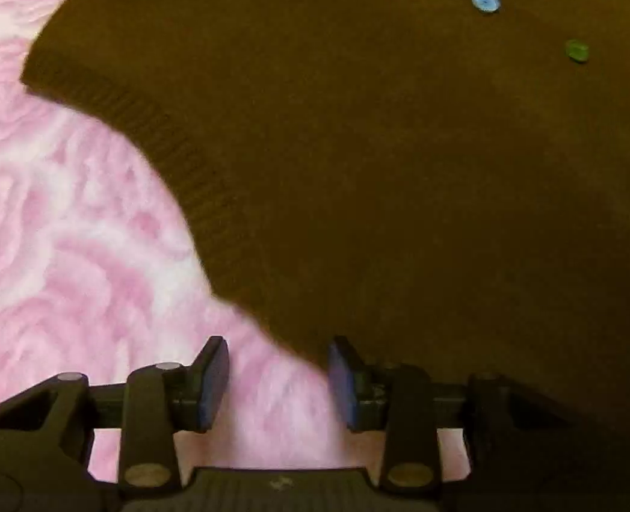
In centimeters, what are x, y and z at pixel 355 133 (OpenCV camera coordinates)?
(1.8, -5.4, 19.3)

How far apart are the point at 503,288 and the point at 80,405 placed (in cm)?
15.0

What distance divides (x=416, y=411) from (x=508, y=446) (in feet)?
0.077

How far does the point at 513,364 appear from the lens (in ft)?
0.505

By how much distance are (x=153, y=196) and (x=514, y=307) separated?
161 millimetres

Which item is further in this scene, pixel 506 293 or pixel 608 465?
pixel 506 293

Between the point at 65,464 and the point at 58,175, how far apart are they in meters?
0.182

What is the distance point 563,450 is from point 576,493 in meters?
0.011

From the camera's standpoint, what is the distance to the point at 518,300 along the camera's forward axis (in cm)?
16.4

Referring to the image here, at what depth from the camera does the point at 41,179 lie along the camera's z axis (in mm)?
197

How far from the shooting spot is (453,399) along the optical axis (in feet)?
0.310

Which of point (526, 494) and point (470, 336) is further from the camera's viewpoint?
point (470, 336)

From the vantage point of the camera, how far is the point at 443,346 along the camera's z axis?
15.8 cm

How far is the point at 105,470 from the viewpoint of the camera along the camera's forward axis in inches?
5.50

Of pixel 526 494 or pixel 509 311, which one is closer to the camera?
pixel 526 494

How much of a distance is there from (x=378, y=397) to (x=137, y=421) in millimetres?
55

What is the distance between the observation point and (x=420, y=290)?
0.166 m

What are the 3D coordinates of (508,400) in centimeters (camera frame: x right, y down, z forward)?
(4.2, 3.1, 8.6)

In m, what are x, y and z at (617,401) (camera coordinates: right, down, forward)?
(0.123, 0.059, 0.144)

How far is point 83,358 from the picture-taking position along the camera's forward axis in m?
0.163

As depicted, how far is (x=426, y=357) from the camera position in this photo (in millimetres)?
157
